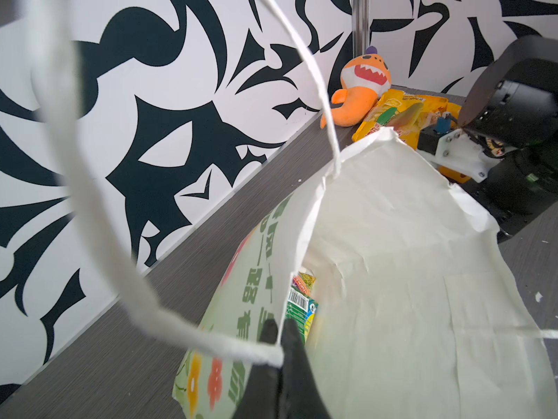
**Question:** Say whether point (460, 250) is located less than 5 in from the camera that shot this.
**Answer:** No.

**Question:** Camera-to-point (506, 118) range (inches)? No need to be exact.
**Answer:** 7 in.

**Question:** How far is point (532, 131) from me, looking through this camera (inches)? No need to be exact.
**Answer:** 7 in.

